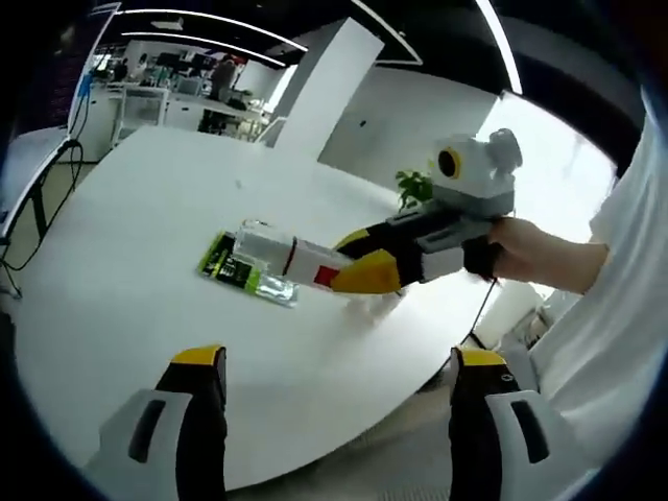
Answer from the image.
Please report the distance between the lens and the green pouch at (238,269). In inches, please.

12.4

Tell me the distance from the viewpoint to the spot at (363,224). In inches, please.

29.3

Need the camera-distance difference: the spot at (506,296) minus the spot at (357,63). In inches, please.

-15.1

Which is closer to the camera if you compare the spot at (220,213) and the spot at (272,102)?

spot at (220,213)

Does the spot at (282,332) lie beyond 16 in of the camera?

nope

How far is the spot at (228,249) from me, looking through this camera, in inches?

13.2

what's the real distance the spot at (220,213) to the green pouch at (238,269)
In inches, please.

6.6

